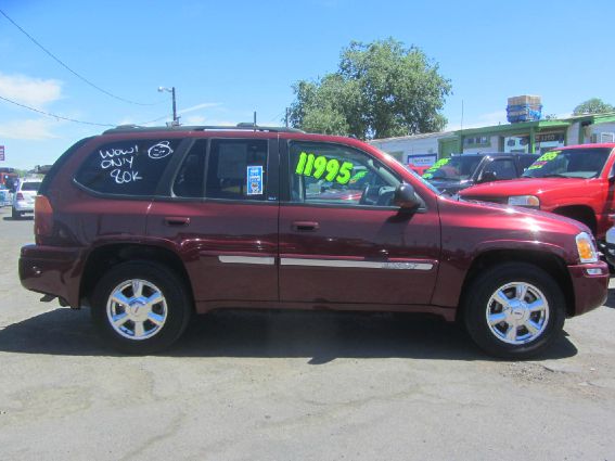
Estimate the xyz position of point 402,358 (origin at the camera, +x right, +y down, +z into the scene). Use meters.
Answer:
(0.79, 1.06, 4.72)

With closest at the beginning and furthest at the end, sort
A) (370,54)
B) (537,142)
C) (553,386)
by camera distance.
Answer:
(553,386)
(537,142)
(370,54)

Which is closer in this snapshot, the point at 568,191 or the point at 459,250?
the point at 459,250

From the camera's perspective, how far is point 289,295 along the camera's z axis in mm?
4708

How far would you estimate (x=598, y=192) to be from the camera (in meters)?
7.94

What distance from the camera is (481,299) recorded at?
459 cm

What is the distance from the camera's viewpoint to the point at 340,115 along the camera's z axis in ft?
124

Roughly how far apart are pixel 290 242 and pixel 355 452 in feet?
6.10

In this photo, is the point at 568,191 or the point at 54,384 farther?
the point at 568,191

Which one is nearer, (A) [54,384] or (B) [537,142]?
(A) [54,384]

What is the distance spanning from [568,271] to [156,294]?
11.1ft

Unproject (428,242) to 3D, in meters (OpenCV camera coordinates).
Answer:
(0.97, 0.10, 4.56)

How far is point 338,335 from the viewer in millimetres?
5358

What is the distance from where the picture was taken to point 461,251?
179 inches

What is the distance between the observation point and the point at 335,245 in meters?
4.57

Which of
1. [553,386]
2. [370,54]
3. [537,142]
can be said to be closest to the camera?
[553,386]

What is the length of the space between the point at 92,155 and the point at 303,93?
1482 inches

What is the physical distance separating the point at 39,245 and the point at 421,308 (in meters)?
3.26

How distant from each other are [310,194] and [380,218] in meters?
0.62

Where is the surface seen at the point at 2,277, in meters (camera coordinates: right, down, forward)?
(-4.53, 0.69, 8.60)

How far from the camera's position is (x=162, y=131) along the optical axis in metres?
4.98

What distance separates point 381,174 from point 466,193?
14.2ft

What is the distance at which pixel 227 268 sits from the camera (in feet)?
15.3
